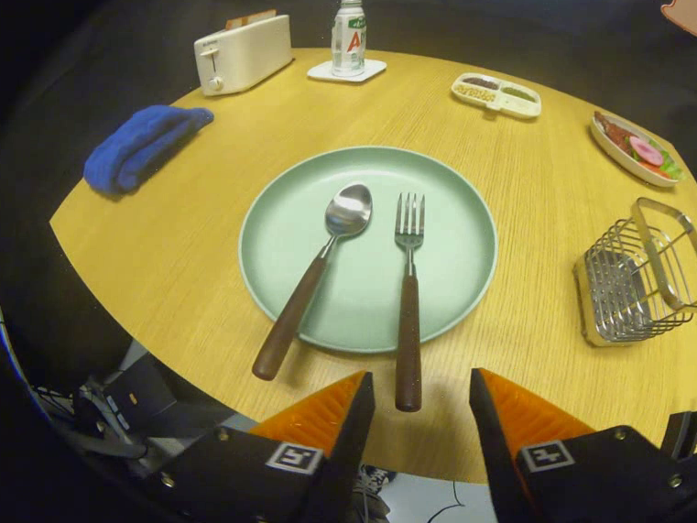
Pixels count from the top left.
Question: Which is nearer to the camera, would you say: the spot at pixel (x=165, y=314) or the spot at pixel (x=587, y=300)?
Answer: the spot at pixel (x=587, y=300)

Question: Need the closer of the spot at pixel (x=616, y=125) and the spot at pixel (x=549, y=375) to the camera.
Answer: the spot at pixel (x=549, y=375)

Question: does the spot at pixel (x=274, y=433) sit further than 0.2 meters away from the lens
True or false?
Answer: false

Question: Quick one: depth of the spot at pixel (x=207, y=312)? Roughly is fine.
Answer: ~0.26 meters

Question: How far is the spot at pixel (x=274, y=433) located from the spot at pixel (x=549, y=375)? Roughly is fine.
Answer: ~0.19 meters

Question: Depth of the spot at pixel (x=387, y=222) from the viewer? Roughly is fine.
Answer: ~0.25 meters

